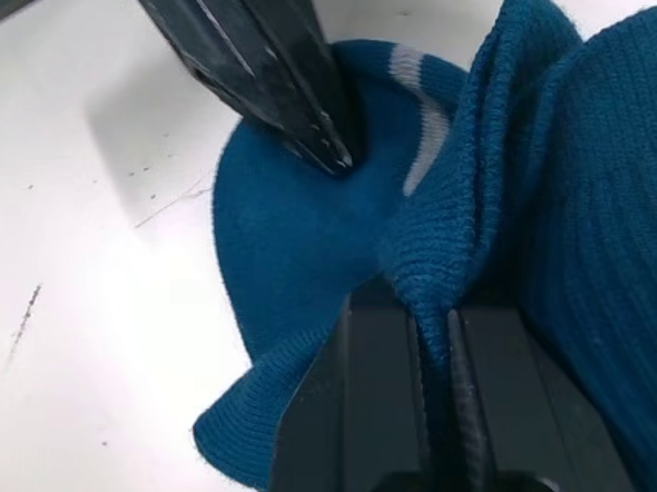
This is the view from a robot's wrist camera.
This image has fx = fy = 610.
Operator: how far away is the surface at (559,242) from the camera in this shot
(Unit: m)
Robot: 0.079
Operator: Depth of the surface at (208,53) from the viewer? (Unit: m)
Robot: 0.125
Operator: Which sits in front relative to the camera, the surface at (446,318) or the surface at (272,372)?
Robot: surface at (446,318)
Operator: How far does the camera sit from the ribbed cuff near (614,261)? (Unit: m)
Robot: 0.074
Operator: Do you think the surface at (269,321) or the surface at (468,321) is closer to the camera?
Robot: surface at (468,321)
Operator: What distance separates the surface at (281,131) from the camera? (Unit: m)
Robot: 0.130
